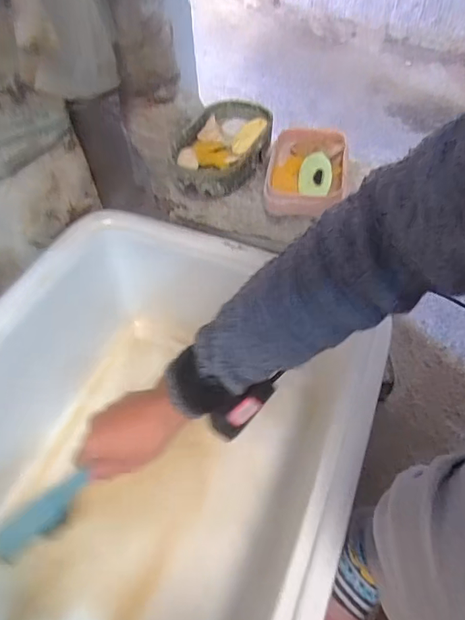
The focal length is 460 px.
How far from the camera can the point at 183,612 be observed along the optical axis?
0.471 meters

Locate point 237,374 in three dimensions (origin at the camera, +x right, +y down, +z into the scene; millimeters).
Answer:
(4, 52, 364)

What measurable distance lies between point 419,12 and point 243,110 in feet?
3.701

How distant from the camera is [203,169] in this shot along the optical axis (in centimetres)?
50.8

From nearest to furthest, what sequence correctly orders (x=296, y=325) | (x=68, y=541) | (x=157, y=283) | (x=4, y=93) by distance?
1. (x=296, y=325)
2. (x=4, y=93)
3. (x=68, y=541)
4. (x=157, y=283)

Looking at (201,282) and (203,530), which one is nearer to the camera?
(203,530)

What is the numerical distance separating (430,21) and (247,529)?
4.872 ft

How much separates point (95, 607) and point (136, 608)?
0.043 m

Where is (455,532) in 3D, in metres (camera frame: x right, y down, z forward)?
(0.097, 0.097, 0.198)

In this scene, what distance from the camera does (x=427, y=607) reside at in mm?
184

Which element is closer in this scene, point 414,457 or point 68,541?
point 68,541

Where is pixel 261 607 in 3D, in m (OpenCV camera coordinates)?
(0.030, 0.309, 0.471)

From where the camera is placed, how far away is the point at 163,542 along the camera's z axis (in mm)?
516

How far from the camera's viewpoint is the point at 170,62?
1.621ft

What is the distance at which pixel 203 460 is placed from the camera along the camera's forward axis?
1.833 ft

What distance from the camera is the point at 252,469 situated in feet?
1.823

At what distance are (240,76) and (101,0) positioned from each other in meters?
0.897

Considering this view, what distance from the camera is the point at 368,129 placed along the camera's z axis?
43.79 inches

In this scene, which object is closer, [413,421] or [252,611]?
[252,611]

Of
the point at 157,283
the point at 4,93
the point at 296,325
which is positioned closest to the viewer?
the point at 296,325

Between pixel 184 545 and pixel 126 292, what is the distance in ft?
1.096

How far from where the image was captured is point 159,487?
0.545 metres

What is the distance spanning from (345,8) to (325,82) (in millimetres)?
360
